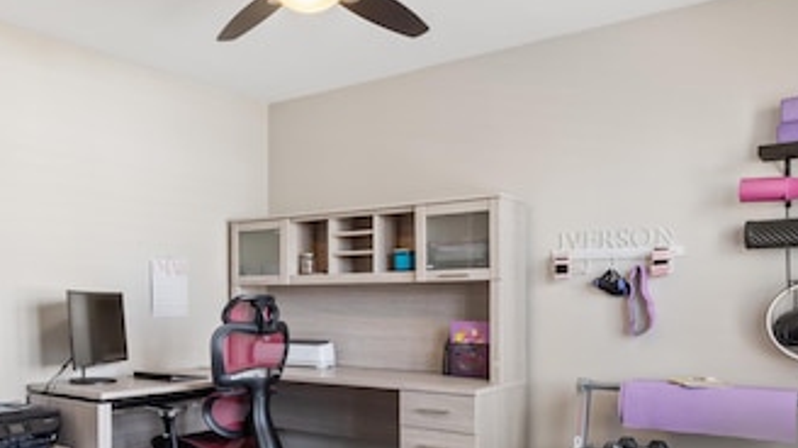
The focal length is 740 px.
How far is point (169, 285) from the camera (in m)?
4.656
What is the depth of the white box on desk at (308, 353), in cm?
465.6
